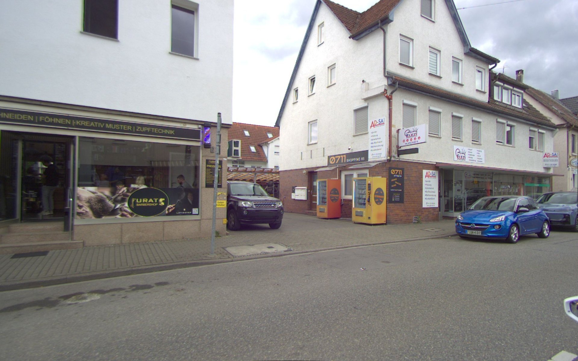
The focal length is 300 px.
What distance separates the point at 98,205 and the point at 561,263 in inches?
419

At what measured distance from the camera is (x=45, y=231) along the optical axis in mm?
6929

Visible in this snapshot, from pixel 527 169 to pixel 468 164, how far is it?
6471mm

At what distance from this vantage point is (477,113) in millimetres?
16628

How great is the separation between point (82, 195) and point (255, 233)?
4672 millimetres

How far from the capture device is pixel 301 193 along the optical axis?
18.0 meters

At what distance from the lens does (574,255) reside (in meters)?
7.09

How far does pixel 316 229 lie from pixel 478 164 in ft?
38.3

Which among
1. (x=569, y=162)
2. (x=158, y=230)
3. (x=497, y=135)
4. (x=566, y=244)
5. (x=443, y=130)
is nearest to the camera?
(x=158, y=230)

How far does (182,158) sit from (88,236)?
3951 millimetres

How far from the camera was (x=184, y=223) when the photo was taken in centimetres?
836

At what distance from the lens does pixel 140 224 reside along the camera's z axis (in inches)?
307

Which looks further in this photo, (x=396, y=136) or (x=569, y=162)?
(x=569, y=162)

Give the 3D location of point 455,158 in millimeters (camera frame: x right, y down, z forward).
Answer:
(8579, -1236, 15429)

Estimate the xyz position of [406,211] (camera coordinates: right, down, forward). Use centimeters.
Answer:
(523, 124, 1340)

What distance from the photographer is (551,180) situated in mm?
23656

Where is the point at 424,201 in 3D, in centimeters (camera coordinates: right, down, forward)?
(633, 85, 1404)

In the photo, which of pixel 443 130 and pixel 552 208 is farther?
pixel 443 130

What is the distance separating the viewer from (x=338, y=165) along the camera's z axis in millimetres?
15175

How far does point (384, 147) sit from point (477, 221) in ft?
15.0

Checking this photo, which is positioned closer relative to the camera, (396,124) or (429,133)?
(396,124)

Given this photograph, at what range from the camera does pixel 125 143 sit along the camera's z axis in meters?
12.0

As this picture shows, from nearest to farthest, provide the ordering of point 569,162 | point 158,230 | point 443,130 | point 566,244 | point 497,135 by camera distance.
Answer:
point 158,230, point 566,244, point 443,130, point 497,135, point 569,162
